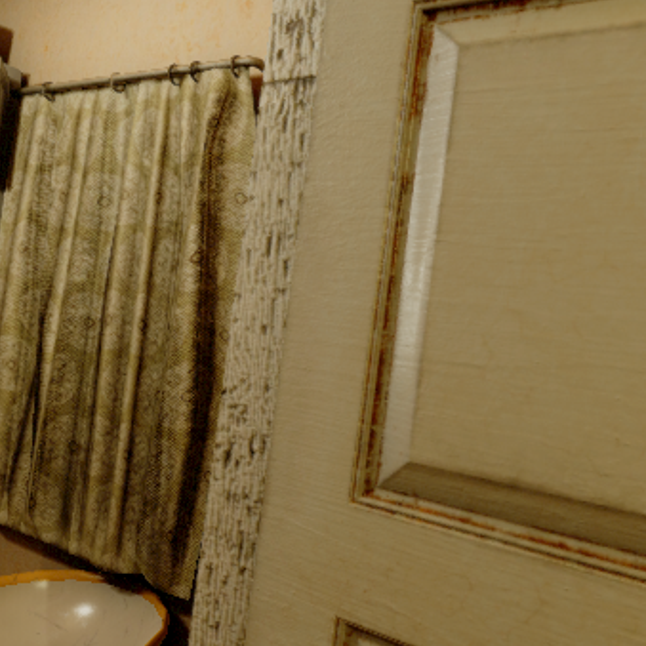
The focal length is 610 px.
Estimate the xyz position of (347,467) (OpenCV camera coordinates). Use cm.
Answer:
(3, 20, 83)

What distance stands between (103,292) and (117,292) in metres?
0.06

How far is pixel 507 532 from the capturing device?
2.40 ft

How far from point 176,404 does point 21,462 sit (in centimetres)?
87

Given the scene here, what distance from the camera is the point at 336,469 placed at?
2.75ft

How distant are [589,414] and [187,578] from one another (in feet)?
5.28

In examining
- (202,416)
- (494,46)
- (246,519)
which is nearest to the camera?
(494,46)

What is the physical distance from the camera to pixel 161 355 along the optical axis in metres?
2.10

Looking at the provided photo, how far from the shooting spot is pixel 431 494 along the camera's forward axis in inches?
30.9

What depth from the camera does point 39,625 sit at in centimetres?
206

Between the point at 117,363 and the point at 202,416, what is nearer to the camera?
the point at 202,416

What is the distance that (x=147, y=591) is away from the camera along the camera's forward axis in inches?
82.8

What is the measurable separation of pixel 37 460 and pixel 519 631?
1.97m

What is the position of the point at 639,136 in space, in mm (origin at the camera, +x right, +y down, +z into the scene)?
(359, -211, 677)

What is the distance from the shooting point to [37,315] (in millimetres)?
2478

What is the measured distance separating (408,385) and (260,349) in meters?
0.27

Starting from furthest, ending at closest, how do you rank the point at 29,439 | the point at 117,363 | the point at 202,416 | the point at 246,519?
the point at 29,439 > the point at 117,363 > the point at 202,416 > the point at 246,519

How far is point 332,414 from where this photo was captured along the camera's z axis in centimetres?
85

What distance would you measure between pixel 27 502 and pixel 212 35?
1815 mm

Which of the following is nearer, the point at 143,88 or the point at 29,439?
the point at 143,88

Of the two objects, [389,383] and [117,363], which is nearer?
[389,383]

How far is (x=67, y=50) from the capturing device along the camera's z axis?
8.53 feet

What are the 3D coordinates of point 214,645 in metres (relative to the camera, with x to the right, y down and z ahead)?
(-0.17, 0.50, 0.96)
